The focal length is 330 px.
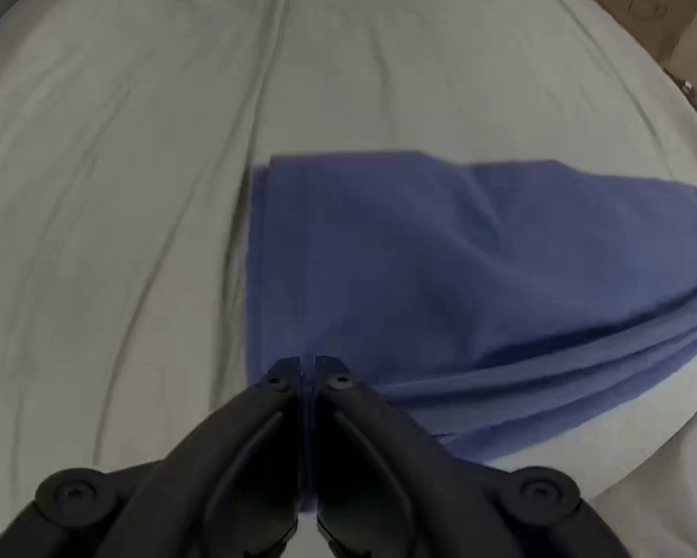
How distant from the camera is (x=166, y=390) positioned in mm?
139

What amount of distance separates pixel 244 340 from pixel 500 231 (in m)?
0.17

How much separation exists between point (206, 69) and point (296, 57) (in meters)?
0.07

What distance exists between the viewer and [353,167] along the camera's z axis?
191mm

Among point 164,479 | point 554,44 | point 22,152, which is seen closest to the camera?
point 164,479

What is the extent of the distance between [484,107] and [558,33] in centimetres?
31.3

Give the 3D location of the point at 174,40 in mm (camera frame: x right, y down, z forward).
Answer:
(-154, -213, 214)

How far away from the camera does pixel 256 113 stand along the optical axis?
19.7 centimetres

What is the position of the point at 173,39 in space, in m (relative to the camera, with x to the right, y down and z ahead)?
(-0.155, -0.214, 0.214)

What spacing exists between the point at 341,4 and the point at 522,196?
0.856 ft

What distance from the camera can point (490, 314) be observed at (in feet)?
0.57

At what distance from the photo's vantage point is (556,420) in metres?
0.17

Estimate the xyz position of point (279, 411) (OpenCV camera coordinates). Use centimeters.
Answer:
(-1.7, 3.6, 8.4)

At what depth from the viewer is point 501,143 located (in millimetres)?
223

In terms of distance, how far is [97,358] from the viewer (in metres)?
0.14

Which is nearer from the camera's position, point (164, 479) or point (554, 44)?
point (164, 479)

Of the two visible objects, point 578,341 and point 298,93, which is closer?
point 578,341

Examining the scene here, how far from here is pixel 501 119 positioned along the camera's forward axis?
231mm

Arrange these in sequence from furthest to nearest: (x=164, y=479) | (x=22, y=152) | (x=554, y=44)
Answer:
(x=554, y=44) → (x=22, y=152) → (x=164, y=479)

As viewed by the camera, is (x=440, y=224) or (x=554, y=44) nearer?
(x=440, y=224)

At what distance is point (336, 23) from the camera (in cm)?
24.5

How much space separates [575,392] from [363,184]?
0.18 m

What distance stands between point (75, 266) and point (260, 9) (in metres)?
0.29
